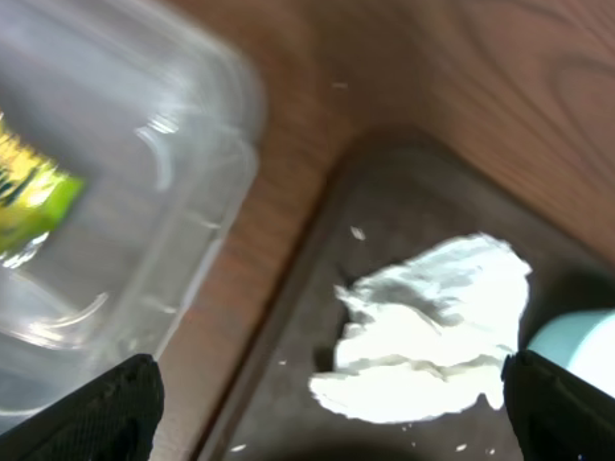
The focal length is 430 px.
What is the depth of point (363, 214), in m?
0.244
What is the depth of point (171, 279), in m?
0.208
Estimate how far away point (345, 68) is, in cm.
24.4
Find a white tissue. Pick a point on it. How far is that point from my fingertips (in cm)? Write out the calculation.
Where the fingertips would meet: pixel (326, 376), depth ≈ 9.5 cm
White tissue: pixel (427, 342), depth ≈ 23.9 cm
Ahead = object depth − fingertip depth = 23.9 − 9.5 = 14.4 cm
Right of the fingertips ≈ 5.5 cm
Down from the fingertips ≈ 3.2 cm
Straight-line distance = √(ahead² + right² + down²) = √(14.4² + 5.5² + 3.2²) = 15.7 cm
